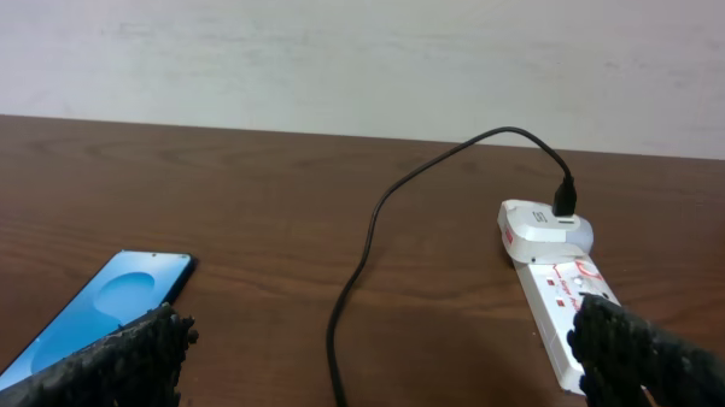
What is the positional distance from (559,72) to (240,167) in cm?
46.3

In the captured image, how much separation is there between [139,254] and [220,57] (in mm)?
340

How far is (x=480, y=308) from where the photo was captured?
319 millimetres

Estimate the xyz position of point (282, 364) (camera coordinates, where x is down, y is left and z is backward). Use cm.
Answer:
(11.2, 5.5, -27.4)

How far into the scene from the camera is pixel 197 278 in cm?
34.4

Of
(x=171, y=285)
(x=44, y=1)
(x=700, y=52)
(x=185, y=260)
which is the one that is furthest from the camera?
(x=44, y=1)

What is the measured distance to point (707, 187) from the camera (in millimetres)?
500

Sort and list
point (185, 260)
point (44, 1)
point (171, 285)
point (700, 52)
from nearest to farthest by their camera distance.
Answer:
point (171, 285), point (185, 260), point (700, 52), point (44, 1)

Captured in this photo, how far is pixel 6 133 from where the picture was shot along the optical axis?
60.0cm

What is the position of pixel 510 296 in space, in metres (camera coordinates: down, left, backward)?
(0.079, -0.126, -0.331)

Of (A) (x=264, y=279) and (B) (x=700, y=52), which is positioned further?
(B) (x=700, y=52)

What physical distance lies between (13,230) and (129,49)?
0.32 metres

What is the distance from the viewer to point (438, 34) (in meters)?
0.54

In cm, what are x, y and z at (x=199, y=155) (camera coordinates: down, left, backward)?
(-6.7, 22.8, -54.9)

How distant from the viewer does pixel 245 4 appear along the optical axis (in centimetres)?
53.2

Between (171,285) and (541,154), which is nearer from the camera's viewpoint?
(171,285)

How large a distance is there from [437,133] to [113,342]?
0.58 m

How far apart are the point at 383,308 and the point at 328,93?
0.38 meters

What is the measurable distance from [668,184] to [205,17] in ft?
2.19

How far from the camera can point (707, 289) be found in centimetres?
34.3

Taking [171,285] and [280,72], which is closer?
[171,285]

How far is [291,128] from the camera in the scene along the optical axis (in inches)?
24.60

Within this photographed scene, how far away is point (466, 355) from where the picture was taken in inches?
11.06
